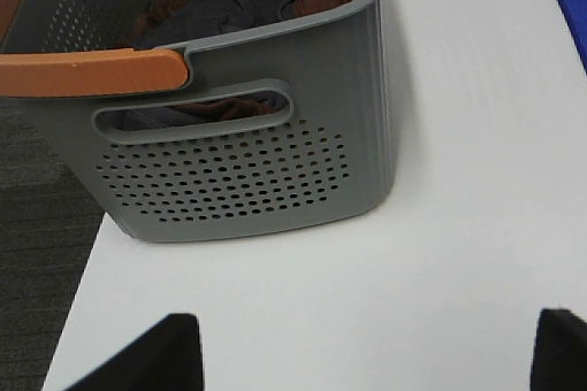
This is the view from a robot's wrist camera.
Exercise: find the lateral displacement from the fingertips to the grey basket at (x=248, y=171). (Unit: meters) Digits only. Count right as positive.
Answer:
-0.078
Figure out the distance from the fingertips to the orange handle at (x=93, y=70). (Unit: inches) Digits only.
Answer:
10.3
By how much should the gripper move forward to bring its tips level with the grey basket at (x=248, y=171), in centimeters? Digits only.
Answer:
27.6
